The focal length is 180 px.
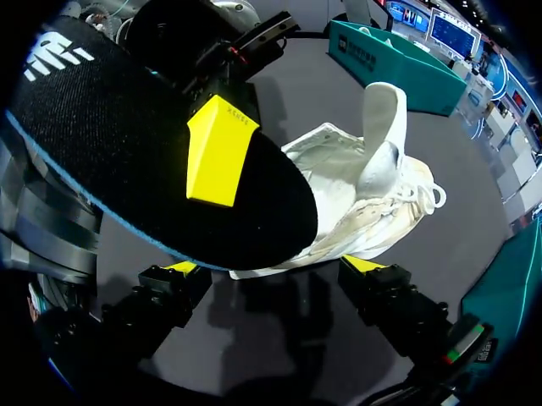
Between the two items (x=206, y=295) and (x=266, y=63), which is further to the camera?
(x=206, y=295)

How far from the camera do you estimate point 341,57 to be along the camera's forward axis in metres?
0.404

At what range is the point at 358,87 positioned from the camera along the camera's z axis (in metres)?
0.350

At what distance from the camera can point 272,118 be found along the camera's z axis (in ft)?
0.985

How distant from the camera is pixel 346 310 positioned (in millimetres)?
158

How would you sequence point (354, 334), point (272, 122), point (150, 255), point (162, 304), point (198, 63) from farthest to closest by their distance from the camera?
point (272, 122)
point (150, 255)
point (354, 334)
point (198, 63)
point (162, 304)

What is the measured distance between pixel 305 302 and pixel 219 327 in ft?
0.338

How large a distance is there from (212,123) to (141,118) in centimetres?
2.7

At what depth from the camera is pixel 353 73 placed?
380 millimetres

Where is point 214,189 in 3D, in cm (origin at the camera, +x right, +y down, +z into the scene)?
(-2.2, -0.2, 6.2)

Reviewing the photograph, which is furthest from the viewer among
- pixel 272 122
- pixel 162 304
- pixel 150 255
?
pixel 272 122

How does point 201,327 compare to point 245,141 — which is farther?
point 201,327

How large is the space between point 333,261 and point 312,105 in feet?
0.925

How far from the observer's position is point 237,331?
155mm

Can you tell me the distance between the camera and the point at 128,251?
201 mm

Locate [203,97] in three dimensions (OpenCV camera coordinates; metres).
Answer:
(-0.029, -0.040, 0.062)

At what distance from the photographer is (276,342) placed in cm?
14.7

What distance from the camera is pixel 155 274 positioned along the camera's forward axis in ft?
0.199

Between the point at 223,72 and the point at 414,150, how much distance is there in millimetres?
339

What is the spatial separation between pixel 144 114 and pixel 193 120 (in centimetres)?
2.1

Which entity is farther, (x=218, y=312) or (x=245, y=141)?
(x=218, y=312)

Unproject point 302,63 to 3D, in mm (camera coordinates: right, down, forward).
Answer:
(83, -393, 425)

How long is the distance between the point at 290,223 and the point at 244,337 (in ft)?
0.521
